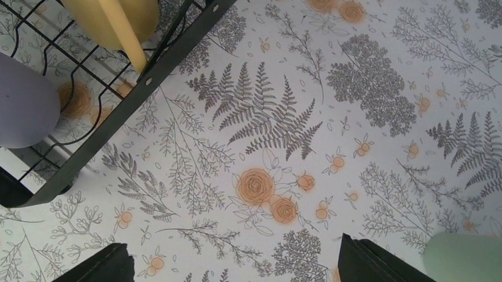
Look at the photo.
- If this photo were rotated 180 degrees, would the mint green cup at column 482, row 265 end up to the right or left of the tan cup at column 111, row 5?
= left
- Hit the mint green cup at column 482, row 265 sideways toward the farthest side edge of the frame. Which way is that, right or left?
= left
